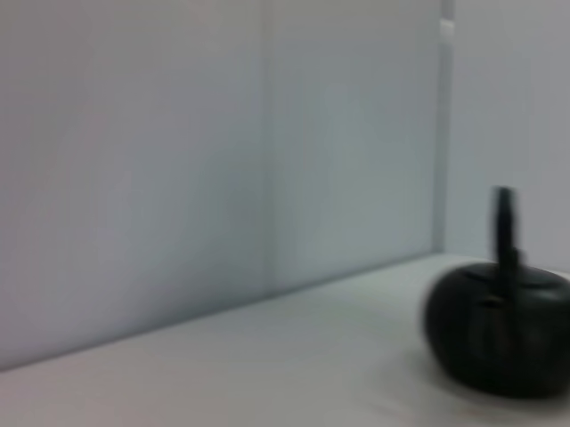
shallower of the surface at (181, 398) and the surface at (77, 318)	The surface at (181, 398)
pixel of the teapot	(500, 334)
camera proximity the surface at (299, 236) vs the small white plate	Not found
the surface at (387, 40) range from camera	0.802 metres
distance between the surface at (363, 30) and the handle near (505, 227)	0.442 metres
